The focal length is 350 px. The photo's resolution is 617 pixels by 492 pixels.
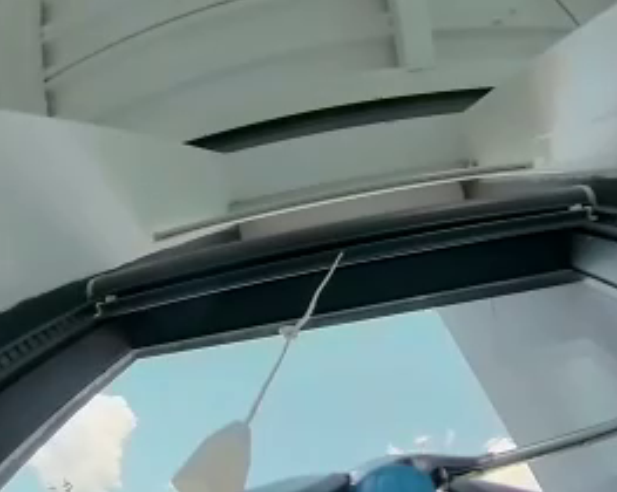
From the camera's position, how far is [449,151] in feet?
3.542

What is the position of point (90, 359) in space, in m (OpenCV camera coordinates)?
(-0.283, 0.133, 0.424)

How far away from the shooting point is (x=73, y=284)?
1.577ft

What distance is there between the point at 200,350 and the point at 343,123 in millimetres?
997

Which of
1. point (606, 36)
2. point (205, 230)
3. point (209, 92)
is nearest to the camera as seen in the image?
point (606, 36)

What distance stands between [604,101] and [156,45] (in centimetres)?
168.3

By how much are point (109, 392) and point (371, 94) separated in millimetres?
1137

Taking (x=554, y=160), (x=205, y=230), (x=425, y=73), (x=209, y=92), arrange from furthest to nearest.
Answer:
(x=209, y=92) > (x=425, y=73) > (x=205, y=230) > (x=554, y=160)

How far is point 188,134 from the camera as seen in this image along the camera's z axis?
1304 mm

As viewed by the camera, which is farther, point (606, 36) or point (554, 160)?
point (554, 160)

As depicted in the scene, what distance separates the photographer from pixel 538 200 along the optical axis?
1.242ft

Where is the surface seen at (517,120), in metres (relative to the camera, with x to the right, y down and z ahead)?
(0.429, -0.287, 0.665)

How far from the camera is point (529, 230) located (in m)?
0.361

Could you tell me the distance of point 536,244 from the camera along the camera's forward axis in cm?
37.8

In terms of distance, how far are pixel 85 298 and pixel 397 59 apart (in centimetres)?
135.9

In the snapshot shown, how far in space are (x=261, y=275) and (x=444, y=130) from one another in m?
0.925

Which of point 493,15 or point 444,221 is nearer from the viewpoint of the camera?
point 444,221

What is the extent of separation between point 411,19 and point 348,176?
62.7cm

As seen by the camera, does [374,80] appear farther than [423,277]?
Yes

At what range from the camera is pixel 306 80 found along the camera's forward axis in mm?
1420

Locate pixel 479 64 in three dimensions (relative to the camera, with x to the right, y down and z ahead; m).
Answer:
(0.568, -0.671, 1.116)

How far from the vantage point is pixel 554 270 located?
1.294 feet

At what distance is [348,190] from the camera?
2.134ft
